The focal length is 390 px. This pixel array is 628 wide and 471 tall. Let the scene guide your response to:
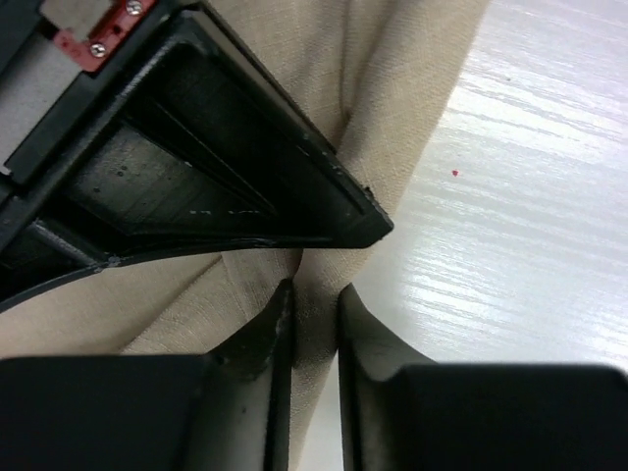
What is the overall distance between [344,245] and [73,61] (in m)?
0.080

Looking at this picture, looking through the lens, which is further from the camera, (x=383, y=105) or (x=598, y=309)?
(x=598, y=309)

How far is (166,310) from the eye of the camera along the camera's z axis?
15.9 cm

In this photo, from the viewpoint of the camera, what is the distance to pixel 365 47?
12.4 centimetres

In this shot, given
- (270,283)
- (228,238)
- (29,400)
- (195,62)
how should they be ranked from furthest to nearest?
1. (270,283)
2. (228,238)
3. (195,62)
4. (29,400)

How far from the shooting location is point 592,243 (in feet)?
0.449

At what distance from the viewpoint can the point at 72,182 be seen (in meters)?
0.088

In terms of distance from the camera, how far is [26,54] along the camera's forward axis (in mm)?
67

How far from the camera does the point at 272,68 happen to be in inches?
5.10

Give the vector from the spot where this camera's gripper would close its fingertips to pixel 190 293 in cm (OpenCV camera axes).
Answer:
(-5.1, 0.4, 0.7)

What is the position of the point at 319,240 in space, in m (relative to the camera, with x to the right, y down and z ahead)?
(0.000, 0.001, 0.114)

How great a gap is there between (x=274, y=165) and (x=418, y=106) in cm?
5.9

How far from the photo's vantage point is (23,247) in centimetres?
9.1

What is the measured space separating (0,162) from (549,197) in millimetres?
156

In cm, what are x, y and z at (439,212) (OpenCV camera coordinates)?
(4.4, -0.9, 14.0)

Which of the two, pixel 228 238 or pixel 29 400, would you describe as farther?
pixel 228 238

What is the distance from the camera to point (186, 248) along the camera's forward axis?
4.05 inches

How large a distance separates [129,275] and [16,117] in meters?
0.094

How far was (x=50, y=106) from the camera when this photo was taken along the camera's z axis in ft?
0.235

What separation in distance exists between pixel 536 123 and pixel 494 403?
0.412 ft

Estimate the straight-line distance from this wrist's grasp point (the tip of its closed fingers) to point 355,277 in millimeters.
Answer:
16

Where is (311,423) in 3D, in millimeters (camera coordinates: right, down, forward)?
(-3, 82, 169)

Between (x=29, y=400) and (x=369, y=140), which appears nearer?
(x=29, y=400)

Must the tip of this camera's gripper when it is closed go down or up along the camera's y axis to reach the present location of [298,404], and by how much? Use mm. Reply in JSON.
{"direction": "down", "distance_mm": 48}

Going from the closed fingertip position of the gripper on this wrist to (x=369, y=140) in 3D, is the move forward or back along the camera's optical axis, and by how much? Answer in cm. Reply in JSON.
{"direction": "back", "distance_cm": 2.5}

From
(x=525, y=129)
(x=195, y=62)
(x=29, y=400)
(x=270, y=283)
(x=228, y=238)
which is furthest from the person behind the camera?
(x=270, y=283)

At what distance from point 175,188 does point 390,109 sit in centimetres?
7.1
